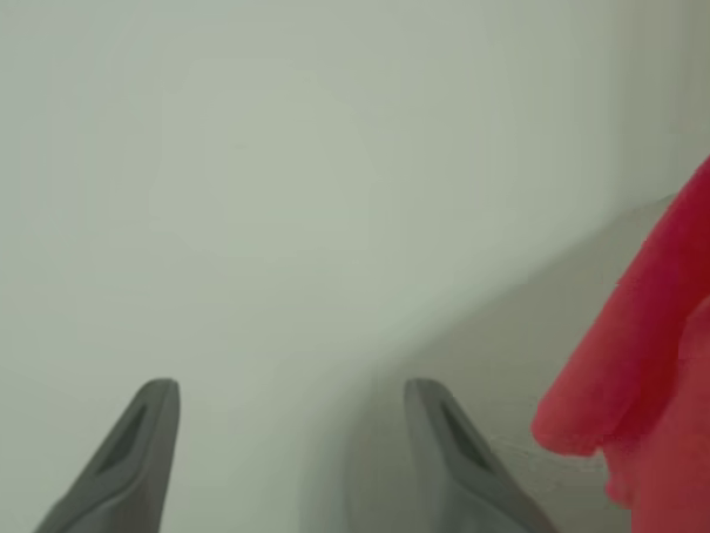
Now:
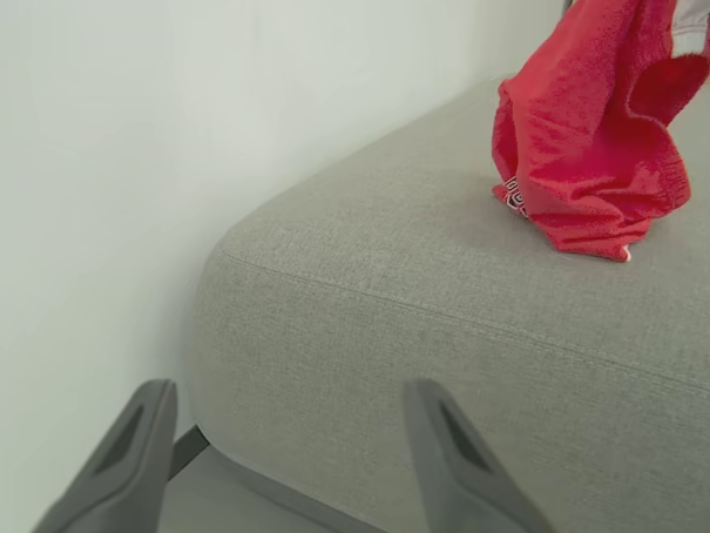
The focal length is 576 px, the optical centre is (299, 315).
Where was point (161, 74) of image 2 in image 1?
[332, 255]
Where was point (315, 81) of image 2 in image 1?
[459, 235]
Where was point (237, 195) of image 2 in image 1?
[392, 337]
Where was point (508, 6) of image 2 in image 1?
[656, 128]
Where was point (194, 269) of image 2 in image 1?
[354, 401]
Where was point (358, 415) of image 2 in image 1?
out of view
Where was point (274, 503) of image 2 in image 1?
out of view
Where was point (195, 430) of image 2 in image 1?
out of view
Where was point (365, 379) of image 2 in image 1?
hidden
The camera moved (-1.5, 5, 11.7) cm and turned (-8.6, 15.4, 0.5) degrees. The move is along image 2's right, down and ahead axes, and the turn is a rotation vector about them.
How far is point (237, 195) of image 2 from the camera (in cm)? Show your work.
Match in image 1: (392, 337)
Lens distortion: small
With the camera's turn undone = (392, 337) rotated by (8.6, -15.4, -0.5) degrees = (236, 250)
Shift in y = 250 - 195 = 55 px
Pixels from centre = 250 - 315 = -65 px
Depth = (focal length · move down - pixels from centre · move ahead) / shift = (576 · 5 - (-65) · 11.7) / 55 = (2880 - (-760.5)) / 55 = 3640.5 / 55 = 66.2 cm
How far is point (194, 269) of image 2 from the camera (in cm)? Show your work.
Match in image 1: (354, 401)
Lens distortion: small
With the camera's turn undone = (354, 401) rotated by (8.6, -15.4, -0.5) degrees = (198, 314)
Shift in y = 314 - 269 = 45 px
Pixels from centre = 314 - 315 = -1 px
Depth = (focal length · move down - pixels from centre · move ahead) / shift = (576 · 5 - (-1) · 11.7) / 45 = (2880 - (-11.7)) / 45 = 2891.7 / 45 = 64.3 cm
